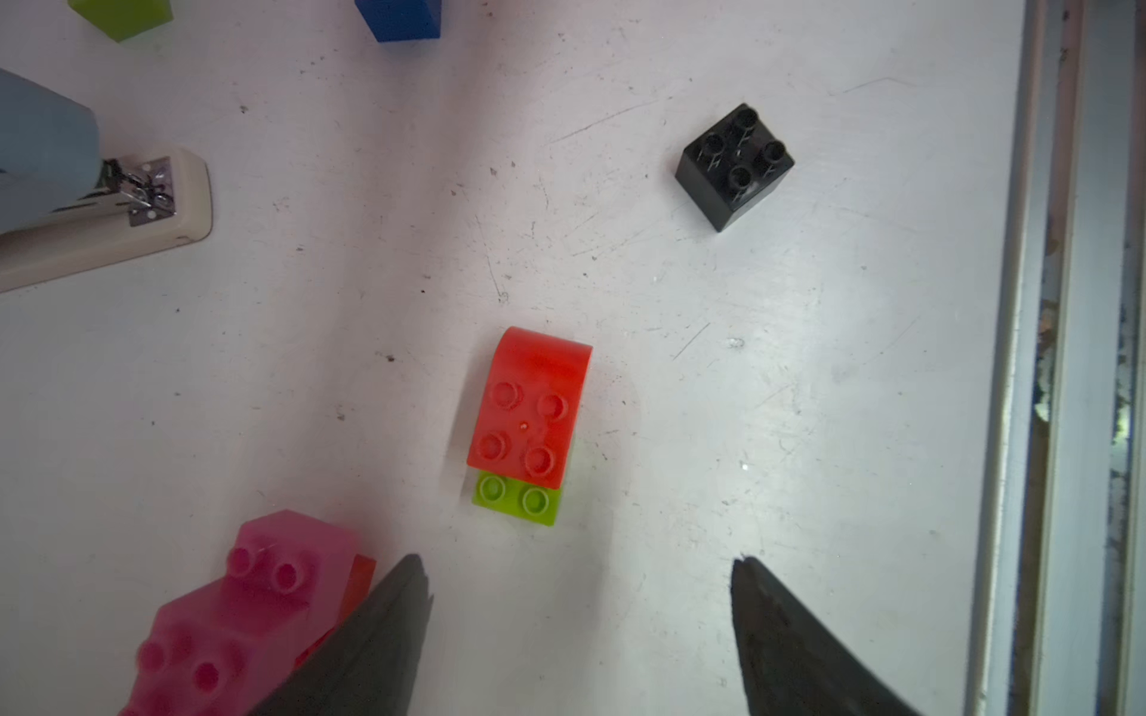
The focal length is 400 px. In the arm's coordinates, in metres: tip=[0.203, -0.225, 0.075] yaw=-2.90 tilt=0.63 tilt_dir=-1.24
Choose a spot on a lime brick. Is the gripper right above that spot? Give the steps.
Lime brick: pixel (517, 500)
Spot straight below the gripper: (585, 514)
Error right in the picture ≈ -0.024 m
Error up in the picture ≈ 0.009 m
Picture right, in the arm's axes = (cos(yaw), sin(yaw)) = (cos(-2.90), sin(-2.90)) = (-0.971, -0.239)
Picture up, in the arm's axes = (-sin(yaw), cos(yaw)) = (0.239, -0.971)
Move = error right · picture right + error up · picture up = -0.024 · (-0.971, -0.239) + 0.009 · (0.239, -0.971) = (0.025, -0.003) m
Goal = tip + move = (0.203, -0.225) + (0.025, -0.003) = (0.228, -0.228) m
Length of the move = √(0.025² + (-0.003)²) = 0.025 m
Lined up (within 0.02 m)? 0.025 ≥ 0.02, so no
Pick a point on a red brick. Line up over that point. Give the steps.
Red brick: pixel (529, 408)
Spot straight below the gripper: (585, 514)
Error right in the picture ≈ -0.016 m
Error up in the picture ≈ 0.039 m
Picture right, in the arm's axes = (cos(yaw), sin(yaw)) = (cos(-2.90), sin(-2.90)) = (-0.971, -0.239)
Picture up, in the arm's axes = (-sin(yaw), cos(yaw)) = (0.239, -0.971)
Move = error right · picture right + error up · picture up = -0.016 · (-0.971, -0.239) + 0.039 · (0.239, -0.971) = (0.025, -0.034) m
Goal = tip + move = (0.203, -0.225) + (0.025, -0.034) = (0.228, -0.259) m
Length of the move = √(0.025² + (-0.034)²) = 0.042 m
Lined up before the move (within 0.02 m)? 0.042 ≥ 0.02, so no
